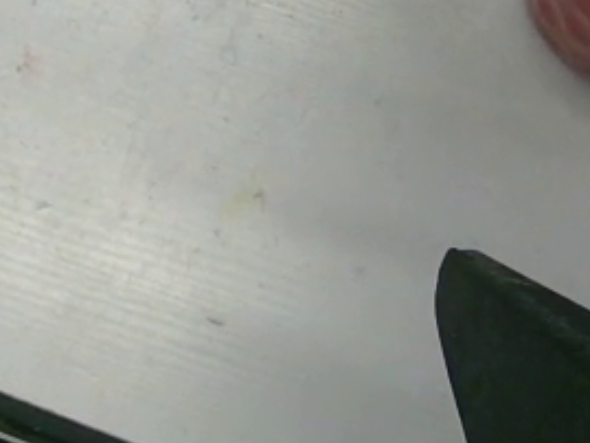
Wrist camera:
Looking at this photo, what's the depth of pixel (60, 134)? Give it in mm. approximately 318 millimeters
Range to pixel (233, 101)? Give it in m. approximately 0.316 meters
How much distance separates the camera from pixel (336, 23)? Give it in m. approximately 0.312 meters
